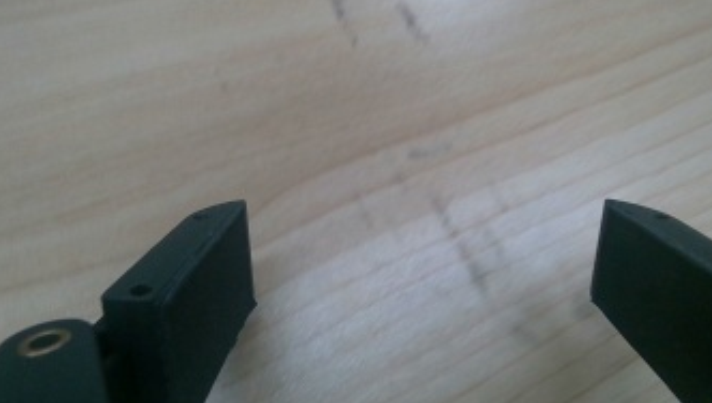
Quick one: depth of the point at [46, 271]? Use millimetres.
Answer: Looks like 118 mm.
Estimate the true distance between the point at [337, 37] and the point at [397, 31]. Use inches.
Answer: About 0.8 in.
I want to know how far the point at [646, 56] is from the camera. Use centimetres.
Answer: 15.0 cm from the camera.
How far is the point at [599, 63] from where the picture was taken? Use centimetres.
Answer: Looks like 14.8 cm.
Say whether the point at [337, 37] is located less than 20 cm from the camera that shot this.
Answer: yes
